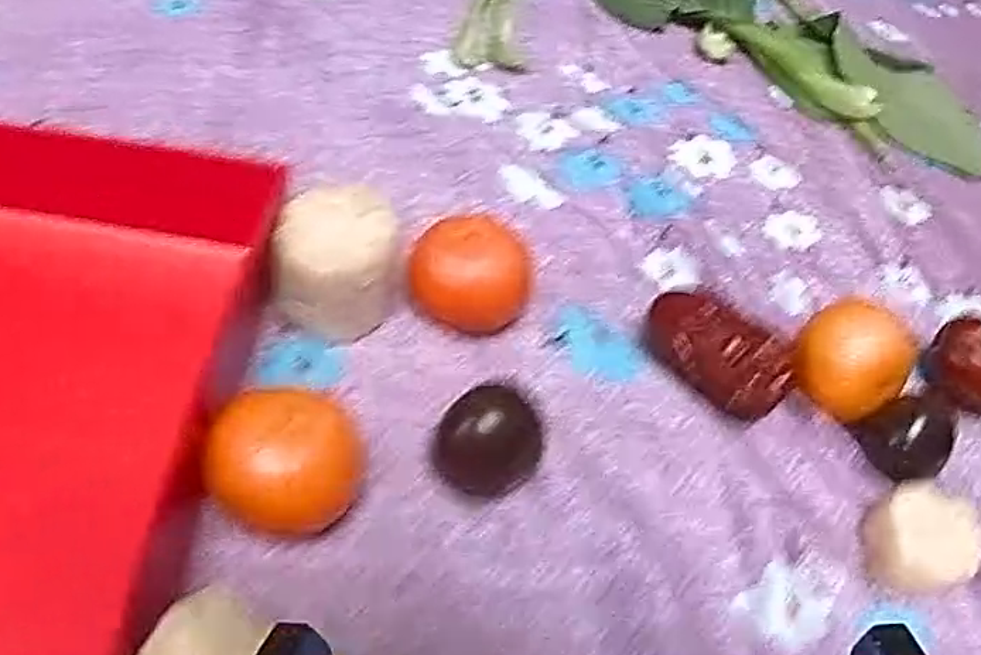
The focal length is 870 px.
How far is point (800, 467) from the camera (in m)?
0.232
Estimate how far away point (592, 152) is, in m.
0.304
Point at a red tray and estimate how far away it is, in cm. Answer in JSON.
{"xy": [2, 323], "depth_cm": 19.4}
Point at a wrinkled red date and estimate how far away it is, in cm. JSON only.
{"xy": [724, 354], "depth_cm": 22.8}
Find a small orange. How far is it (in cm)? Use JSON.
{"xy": [858, 354], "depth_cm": 22.8}
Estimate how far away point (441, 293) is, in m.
0.223
